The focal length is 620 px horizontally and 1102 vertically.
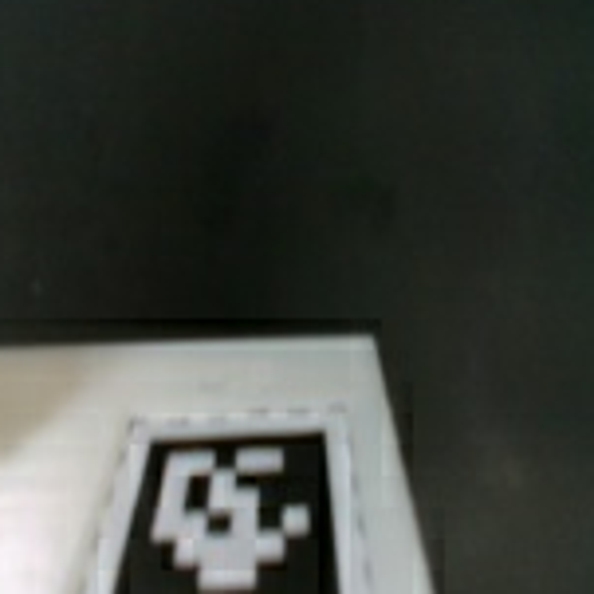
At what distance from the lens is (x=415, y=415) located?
5.59 inches

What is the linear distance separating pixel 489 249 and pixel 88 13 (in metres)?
0.09

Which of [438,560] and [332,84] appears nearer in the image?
[332,84]

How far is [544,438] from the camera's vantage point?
144 millimetres

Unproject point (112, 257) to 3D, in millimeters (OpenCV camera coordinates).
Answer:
(-40, -5, 134)

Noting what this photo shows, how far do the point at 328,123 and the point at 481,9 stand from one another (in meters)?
0.03

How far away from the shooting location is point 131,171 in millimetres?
131

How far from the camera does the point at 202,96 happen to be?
0.13 metres

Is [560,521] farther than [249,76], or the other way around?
[560,521]

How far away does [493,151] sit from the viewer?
0.13 metres

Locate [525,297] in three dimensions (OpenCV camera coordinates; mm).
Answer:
(50, 0, 137)

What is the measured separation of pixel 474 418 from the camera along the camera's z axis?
0.467 feet

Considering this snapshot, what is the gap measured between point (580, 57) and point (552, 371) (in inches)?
1.54

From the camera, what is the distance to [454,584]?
0.15m

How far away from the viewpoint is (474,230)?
0.13 metres

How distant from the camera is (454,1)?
126 mm

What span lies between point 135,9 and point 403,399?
2.93 inches

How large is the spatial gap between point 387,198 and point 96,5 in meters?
0.06

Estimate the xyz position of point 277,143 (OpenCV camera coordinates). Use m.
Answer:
(-0.004, -0.018, 0.130)
